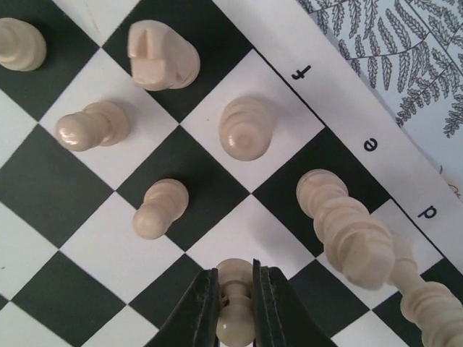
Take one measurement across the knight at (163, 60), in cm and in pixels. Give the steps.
True span: about 1.5 cm
Edge pixels: (160, 22), (166, 89)
Span in pixels = sqrt((166 - 160)^2 + (89 - 22)^2) = 67 px
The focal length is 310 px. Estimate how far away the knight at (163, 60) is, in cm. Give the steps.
Distance = focal length * true span / span in pixels = 310 * 1.5 / 67 = 6.9 cm
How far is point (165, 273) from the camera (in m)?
0.130
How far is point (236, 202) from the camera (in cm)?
12.0
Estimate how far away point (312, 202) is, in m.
0.101
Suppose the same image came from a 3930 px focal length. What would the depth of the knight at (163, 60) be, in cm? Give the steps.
Distance = focal length * true span / span in pixels = 3930 * 1.5 / 67 = 88.0 cm
